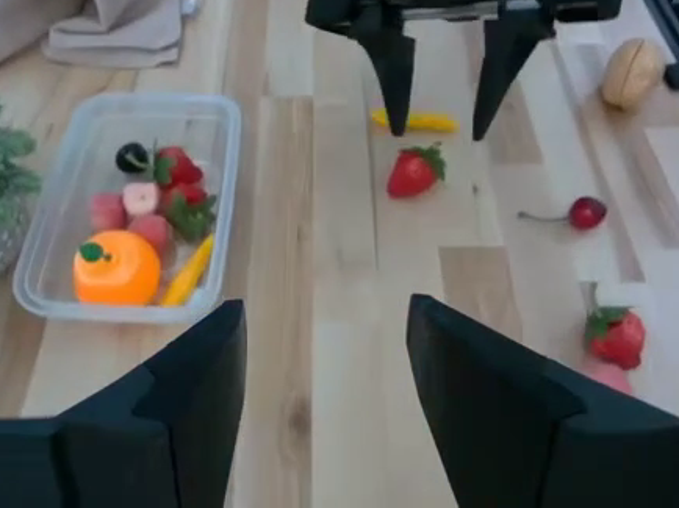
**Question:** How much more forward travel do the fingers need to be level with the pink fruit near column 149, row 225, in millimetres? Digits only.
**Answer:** 224

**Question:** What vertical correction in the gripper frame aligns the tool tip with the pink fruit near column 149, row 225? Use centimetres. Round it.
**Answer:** down 6

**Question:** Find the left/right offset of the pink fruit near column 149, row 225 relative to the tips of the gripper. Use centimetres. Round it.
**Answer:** left 10

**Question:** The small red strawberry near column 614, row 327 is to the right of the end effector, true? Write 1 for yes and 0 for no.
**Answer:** 1

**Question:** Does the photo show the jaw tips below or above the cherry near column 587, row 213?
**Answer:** below

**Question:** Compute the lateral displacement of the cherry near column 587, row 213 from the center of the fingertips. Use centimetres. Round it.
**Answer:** right 20

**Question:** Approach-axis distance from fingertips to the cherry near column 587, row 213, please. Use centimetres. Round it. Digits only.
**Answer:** 23

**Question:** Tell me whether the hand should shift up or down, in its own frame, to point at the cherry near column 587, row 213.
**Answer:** down

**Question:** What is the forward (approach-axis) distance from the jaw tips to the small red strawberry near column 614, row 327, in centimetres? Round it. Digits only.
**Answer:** 16

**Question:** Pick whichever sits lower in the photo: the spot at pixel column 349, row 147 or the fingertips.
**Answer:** the fingertips

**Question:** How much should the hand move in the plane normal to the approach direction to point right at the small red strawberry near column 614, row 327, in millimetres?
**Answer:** right 184, down 95

